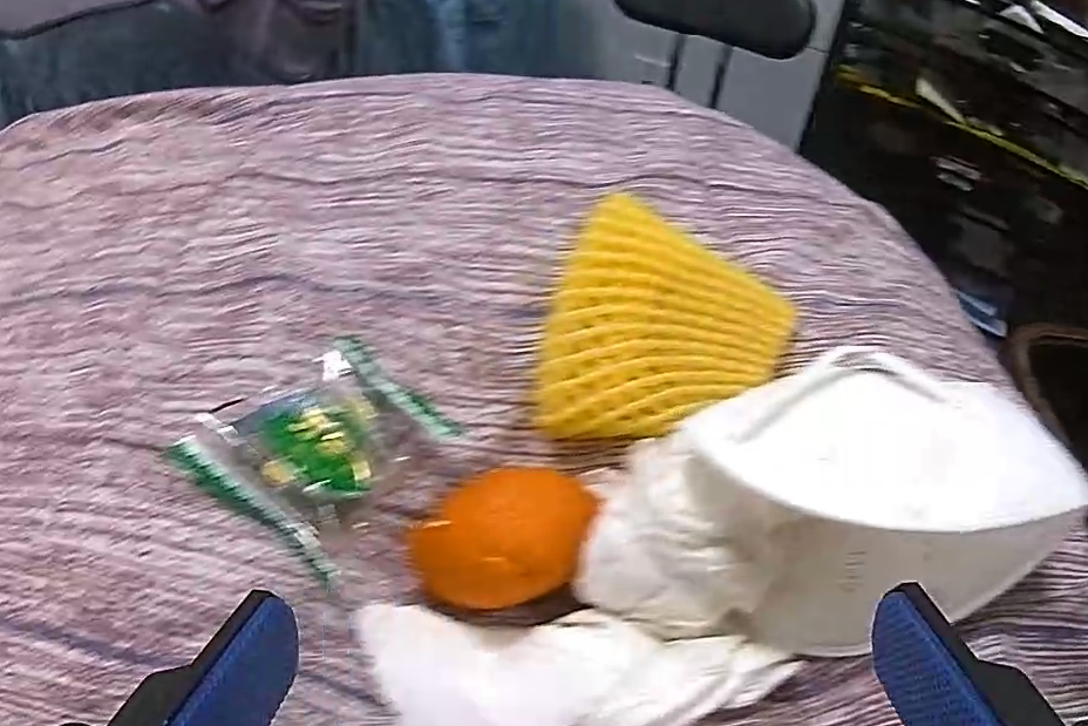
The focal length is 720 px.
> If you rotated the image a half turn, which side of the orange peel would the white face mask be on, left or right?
left
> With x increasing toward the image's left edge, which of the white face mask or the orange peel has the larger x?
the orange peel
